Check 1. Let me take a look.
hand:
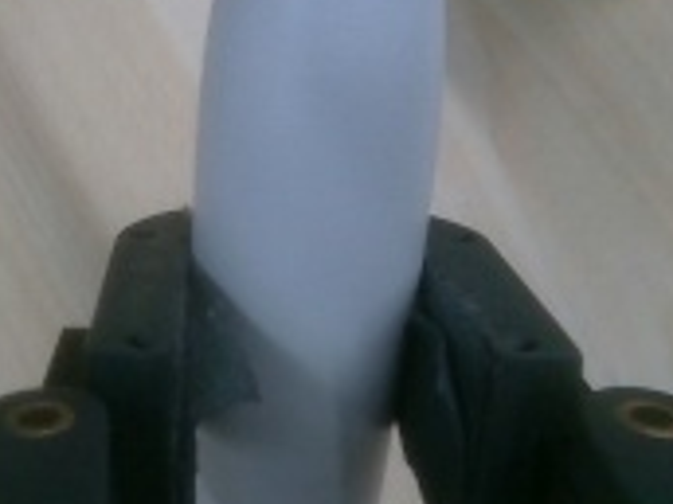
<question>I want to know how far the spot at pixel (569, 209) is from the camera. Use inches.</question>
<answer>8.1</answer>
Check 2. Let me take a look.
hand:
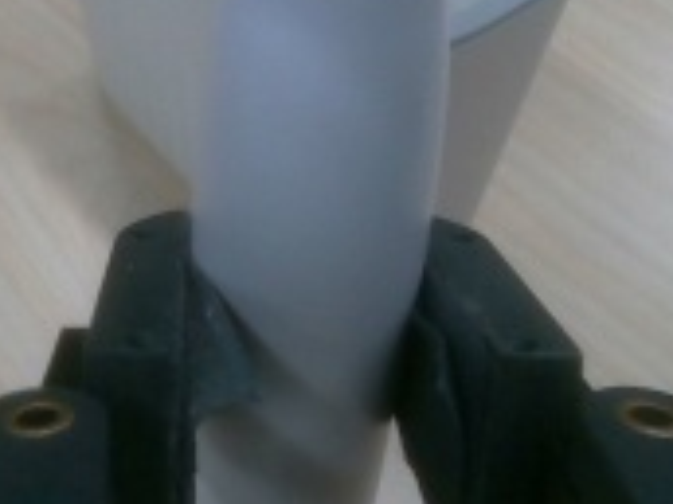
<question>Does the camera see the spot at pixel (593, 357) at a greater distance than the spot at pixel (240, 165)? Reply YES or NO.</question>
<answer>YES</answer>
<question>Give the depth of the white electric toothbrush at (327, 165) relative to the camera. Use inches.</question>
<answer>3.1</answer>
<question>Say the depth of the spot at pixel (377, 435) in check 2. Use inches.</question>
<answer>4.0</answer>
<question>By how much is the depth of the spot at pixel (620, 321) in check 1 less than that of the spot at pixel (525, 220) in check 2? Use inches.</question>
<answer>3.5</answer>
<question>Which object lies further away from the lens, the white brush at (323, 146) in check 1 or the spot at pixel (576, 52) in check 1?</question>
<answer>spot at pixel (576, 52) in check 1</answer>
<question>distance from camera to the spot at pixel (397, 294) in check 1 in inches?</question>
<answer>3.5</answer>
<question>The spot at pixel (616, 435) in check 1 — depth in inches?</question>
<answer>2.8</answer>
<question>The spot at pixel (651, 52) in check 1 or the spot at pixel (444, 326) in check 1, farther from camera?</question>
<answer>spot at pixel (651, 52) in check 1</answer>
